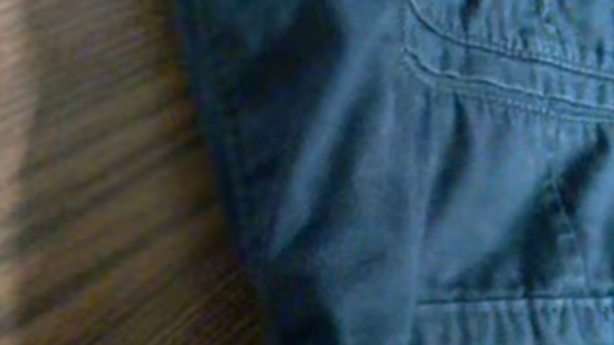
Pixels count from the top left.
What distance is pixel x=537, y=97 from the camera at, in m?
roughly 0.145 meters

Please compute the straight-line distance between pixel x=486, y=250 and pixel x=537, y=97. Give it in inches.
roughly 2.2 inches

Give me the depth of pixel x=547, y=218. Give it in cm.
roughly 13.4 centimeters

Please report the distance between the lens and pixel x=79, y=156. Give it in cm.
roughly 9.5 centimeters

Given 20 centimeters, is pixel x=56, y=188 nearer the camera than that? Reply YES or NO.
YES

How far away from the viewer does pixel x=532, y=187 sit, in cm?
roughly 13.5 centimeters

